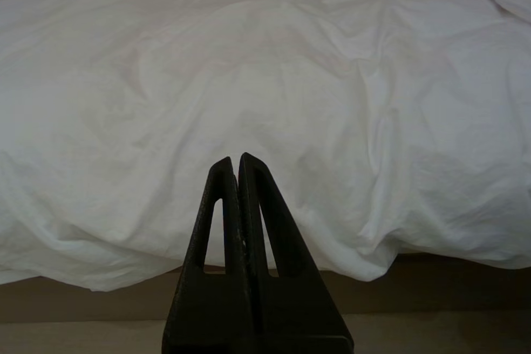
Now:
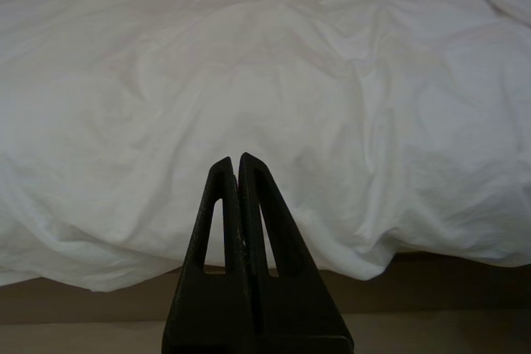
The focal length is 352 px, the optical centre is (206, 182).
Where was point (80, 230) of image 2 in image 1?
[80, 229]
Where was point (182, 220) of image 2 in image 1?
[184, 220]
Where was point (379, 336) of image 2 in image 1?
[378, 337]
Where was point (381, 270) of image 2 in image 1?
[383, 271]
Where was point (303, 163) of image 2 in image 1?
[306, 163]
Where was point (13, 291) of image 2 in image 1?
[11, 290]
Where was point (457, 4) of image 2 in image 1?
[462, 4]
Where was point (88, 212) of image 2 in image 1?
[89, 211]
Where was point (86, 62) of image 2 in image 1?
[87, 60]
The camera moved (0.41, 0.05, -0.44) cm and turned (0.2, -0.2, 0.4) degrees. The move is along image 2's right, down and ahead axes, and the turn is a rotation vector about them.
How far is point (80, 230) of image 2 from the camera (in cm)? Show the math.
In image 1: (80, 229)
Lens distortion: small
Without the rotation = (80, 229) rotated by (-0.2, 0.2, -0.4) degrees = (82, 231)
Shift in x = 82 - 80 = 2 px, too small to triangulate
Estimated depth: about 42.8 cm
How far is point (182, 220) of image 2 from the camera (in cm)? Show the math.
In image 1: (184, 220)
Lens distortion: small
Without the rotation = (184, 220) rotated by (-0.2, 0.2, -0.4) degrees = (185, 221)
Shift in x = 185 - 182 = 3 px, too small to triangulate
Estimated depth: about 42.2 cm
